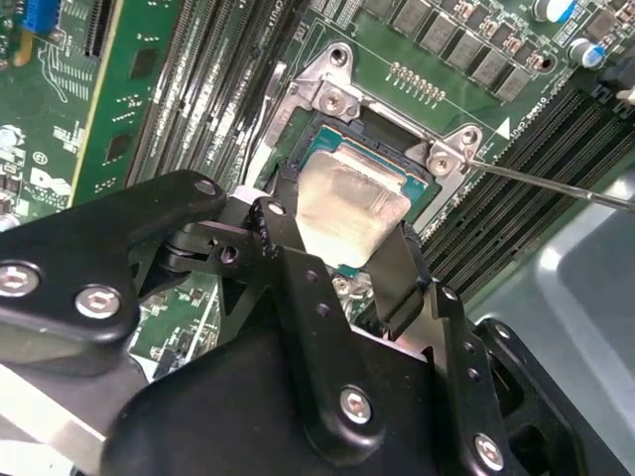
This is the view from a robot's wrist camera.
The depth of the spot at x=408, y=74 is 13.1 cm.
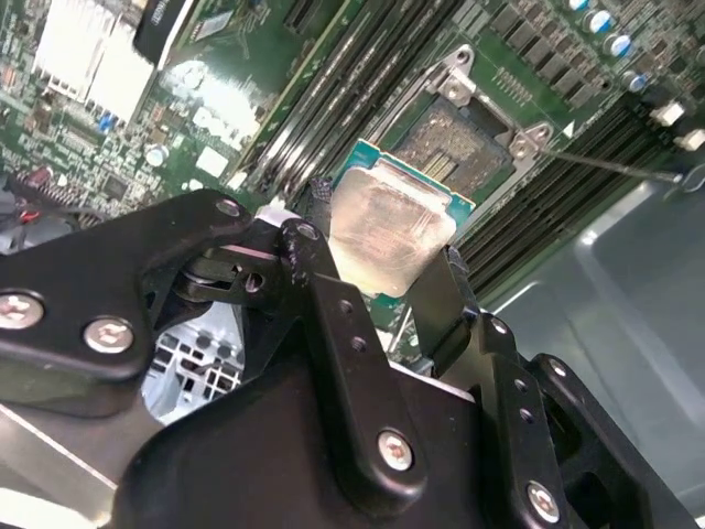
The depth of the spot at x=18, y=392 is 5.4 cm.
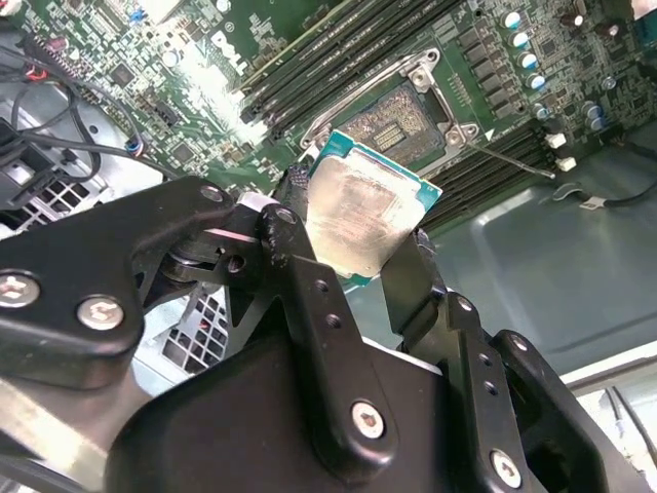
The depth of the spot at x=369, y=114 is 26.0 cm.
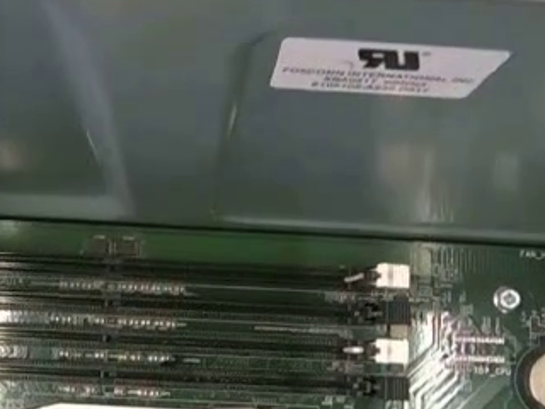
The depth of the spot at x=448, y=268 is 21.0 cm.
